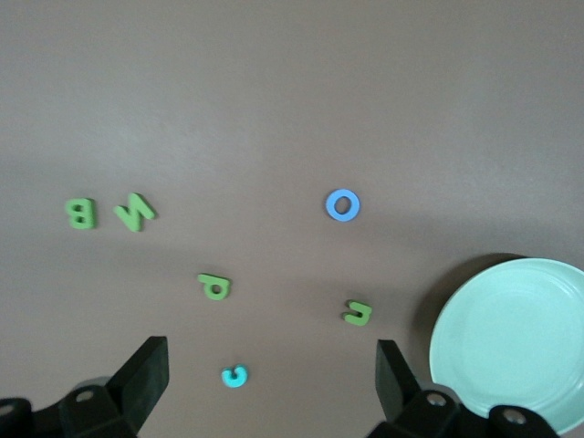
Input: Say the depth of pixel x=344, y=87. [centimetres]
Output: 35.3 cm
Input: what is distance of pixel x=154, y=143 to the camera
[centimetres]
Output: 35.9 cm
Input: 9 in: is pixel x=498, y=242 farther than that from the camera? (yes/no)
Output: yes
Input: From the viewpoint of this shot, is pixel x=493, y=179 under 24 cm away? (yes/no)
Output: no
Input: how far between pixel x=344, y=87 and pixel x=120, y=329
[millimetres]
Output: 349 mm
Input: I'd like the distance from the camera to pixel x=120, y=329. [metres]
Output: 0.382 m
